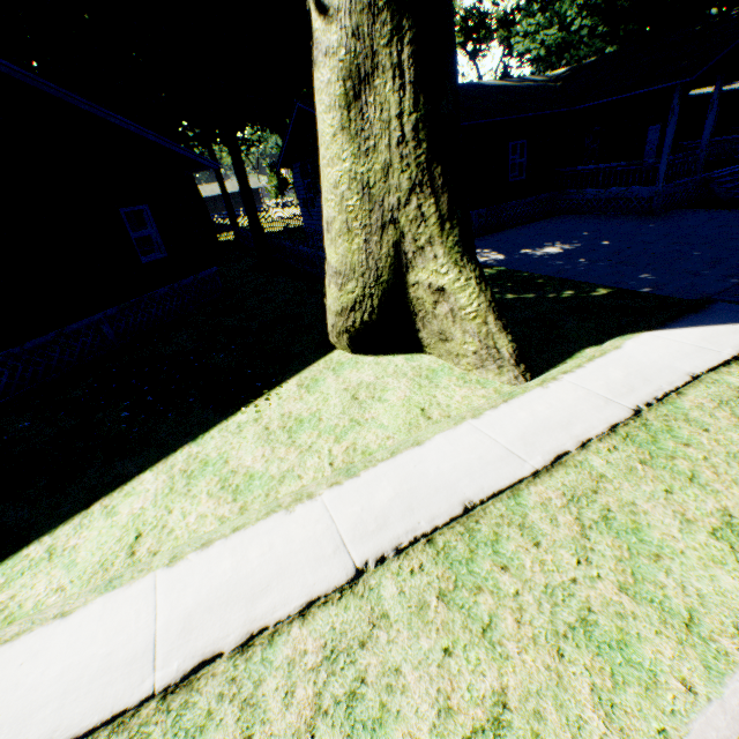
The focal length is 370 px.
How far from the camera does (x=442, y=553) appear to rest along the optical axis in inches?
135

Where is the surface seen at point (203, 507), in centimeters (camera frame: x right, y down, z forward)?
(-206, 171, 459)

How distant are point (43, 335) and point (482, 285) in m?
10.4

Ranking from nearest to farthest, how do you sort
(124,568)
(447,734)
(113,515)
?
(447,734)
(124,568)
(113,515)

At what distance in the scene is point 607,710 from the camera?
233 centimetres

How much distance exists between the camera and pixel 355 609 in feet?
10.2

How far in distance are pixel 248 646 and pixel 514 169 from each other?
23274mm

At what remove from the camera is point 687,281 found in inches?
334

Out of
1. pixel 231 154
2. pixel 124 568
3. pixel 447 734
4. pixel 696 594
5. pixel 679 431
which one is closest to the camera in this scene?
pixel 447 734

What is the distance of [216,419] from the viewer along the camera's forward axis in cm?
638

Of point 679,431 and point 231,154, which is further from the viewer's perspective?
point 231,154

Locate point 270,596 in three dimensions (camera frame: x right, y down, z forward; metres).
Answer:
(-0.89, 2.05, 3.34)

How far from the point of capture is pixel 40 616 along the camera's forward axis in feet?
11.5

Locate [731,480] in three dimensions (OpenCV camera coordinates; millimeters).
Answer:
(3557, 1095, 3631)

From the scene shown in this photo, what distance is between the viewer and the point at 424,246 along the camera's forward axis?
20.7 ft

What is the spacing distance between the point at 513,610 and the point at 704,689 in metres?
1.15

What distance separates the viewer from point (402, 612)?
3037 millimetres

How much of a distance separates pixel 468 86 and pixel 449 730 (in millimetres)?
24318

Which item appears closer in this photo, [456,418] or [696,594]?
[696,594]

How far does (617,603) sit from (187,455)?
17.8 ft

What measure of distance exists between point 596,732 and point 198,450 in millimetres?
5350

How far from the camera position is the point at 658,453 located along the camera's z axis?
4078 mm

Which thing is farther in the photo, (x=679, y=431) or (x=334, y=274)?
(x=334, y=274)
